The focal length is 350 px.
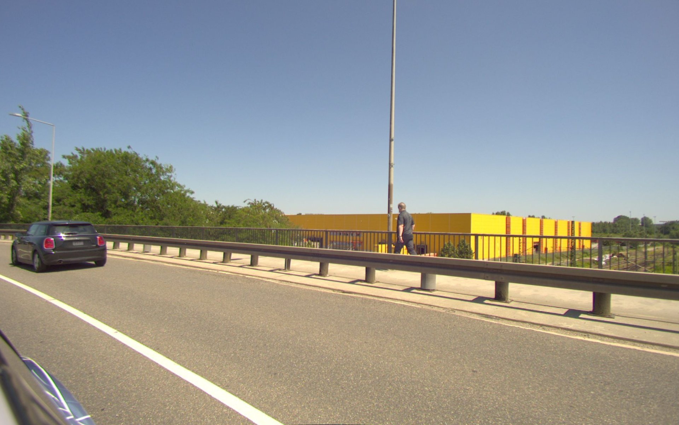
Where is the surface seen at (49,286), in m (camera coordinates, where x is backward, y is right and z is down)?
(-7.72, -6.23, 1.59)

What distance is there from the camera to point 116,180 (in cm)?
3042

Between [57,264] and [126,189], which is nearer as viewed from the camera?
[57,264]

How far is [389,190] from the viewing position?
1073 centimetres

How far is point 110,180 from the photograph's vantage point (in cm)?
3009

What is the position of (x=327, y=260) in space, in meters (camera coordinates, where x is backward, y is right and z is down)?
(-7.87, -0.16, 1.05)

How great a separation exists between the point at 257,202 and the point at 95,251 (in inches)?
1627

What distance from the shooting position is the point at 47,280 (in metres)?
8.54

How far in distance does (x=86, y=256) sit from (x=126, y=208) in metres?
24.7

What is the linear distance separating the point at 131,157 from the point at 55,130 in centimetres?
606

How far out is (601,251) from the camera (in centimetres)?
705

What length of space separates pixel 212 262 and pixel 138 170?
26282mm

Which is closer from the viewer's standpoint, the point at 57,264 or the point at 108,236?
the point at 57,264

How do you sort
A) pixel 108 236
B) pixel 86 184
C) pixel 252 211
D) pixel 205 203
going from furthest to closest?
pixel 205 203, pixel 252 211, pixel 86 184, pixel 108 236

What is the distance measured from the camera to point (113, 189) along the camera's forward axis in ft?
99.3

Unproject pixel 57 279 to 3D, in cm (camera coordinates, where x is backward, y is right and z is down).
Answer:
(-868, -680, 163)

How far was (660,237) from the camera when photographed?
21.5 ft

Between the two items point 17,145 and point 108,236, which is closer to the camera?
point 108,236

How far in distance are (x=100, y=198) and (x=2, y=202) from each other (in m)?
7.21

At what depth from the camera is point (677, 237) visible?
6383 mm

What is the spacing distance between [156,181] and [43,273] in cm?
2761

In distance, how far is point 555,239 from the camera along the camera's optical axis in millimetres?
7565

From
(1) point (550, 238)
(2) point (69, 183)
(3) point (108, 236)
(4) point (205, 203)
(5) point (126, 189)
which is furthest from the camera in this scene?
(4) point (205, 203)
